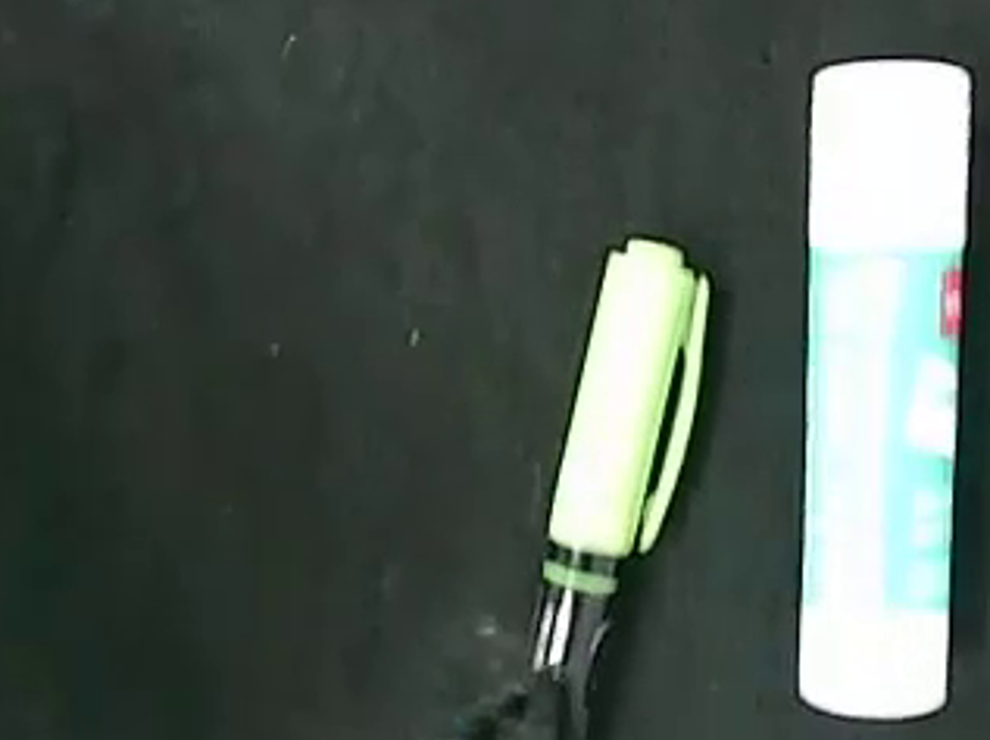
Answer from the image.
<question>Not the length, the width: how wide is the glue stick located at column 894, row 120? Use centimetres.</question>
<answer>1.9 centimetres</answer>
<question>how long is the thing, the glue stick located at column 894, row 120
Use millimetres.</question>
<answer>84 millimetres</answer>
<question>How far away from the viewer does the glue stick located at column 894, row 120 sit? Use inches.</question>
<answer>6.9 inches</answer>
